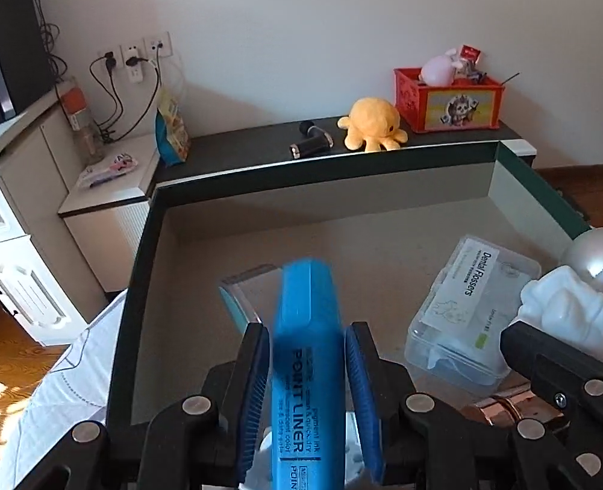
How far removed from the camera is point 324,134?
1.030 metres

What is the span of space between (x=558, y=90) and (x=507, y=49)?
37.2 cm

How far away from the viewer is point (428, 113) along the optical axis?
1.066 meters

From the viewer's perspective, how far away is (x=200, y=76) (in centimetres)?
110.0

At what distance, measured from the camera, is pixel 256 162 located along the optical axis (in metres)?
1.037

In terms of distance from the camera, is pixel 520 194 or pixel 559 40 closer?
pixel 520 194

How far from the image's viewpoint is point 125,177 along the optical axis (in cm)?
97.1

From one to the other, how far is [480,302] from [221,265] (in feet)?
0.585

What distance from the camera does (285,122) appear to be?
1254 millimetres

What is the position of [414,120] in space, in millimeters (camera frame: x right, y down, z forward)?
(361, -397, 1099)

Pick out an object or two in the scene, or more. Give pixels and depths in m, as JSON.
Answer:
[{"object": "highlighter", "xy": [306, 384], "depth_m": 0.105}, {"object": "box", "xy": [137, 276], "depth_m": 0.199}]

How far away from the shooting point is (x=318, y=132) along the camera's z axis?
1.055 metres

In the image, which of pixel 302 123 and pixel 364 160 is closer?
pixel 364 160

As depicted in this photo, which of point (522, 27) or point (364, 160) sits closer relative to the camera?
point (364, 160)

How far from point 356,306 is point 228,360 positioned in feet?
0.283

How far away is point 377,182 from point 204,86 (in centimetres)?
104.3

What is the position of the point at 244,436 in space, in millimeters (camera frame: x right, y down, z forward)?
(-13, 42, 74)

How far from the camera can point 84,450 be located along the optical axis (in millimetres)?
57
